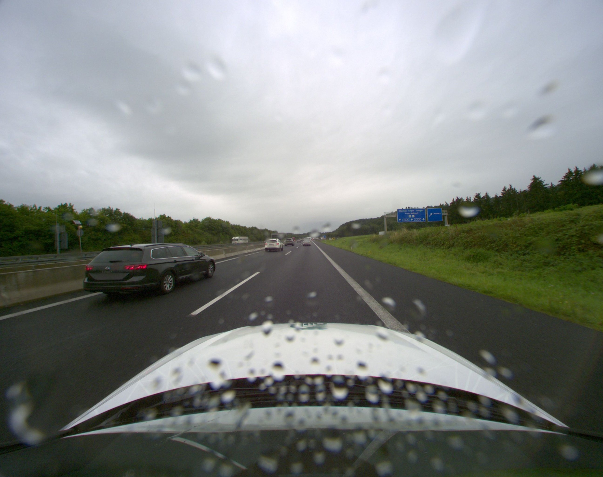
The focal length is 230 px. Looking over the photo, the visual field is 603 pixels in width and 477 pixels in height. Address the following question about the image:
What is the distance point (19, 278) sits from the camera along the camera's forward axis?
5.82 metres

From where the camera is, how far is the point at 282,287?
285 inches

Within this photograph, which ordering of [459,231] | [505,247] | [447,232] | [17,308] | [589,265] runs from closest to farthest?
[17,308] → [589,265] → [505,247] → [459,231] → [447,232]

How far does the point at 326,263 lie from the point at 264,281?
21.3 feet

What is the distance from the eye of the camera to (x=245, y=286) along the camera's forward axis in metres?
7.38

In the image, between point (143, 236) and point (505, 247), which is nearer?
point (505, 247)

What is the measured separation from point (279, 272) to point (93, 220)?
7120 centimetres

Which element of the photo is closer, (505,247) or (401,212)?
(505,247)

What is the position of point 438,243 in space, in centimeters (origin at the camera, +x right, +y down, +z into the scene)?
(988, 46, 1681)

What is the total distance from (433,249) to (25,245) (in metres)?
71.6

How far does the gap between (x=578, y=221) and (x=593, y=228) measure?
90 centimetres

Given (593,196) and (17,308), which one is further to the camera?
(593,196)

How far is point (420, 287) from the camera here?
22.5 ft

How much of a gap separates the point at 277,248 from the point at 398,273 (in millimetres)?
19280

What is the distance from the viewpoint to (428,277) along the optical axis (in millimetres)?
8410

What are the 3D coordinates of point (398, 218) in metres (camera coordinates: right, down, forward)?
(27.99, -5.61, 68.07)

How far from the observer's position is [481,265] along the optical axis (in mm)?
9735

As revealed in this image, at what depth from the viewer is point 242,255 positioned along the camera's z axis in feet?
70.7

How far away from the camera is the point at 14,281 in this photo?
570 cm

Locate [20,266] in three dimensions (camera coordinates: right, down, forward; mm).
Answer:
(-11928, 1214, 9434)

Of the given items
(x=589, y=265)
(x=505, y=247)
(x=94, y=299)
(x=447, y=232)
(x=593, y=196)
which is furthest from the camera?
(x=593, y=196)

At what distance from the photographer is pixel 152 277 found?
5.99m

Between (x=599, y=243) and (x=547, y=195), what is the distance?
317 ft
